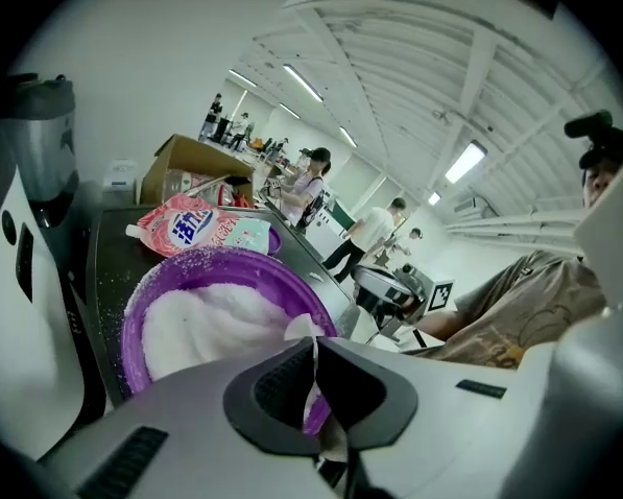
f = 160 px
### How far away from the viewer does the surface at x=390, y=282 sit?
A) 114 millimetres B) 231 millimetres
B) 231 millimetres

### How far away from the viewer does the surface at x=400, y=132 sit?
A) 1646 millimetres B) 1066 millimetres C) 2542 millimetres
C) 2542 millimetres

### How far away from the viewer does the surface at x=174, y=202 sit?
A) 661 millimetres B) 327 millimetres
B) 327 millimetres

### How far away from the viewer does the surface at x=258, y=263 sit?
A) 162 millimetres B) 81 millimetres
A) 162 millimetres

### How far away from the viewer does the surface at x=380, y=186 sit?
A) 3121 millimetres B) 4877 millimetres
B) 4877 millimetres

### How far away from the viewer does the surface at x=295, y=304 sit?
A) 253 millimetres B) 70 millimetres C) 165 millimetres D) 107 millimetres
C) 165 millimetres

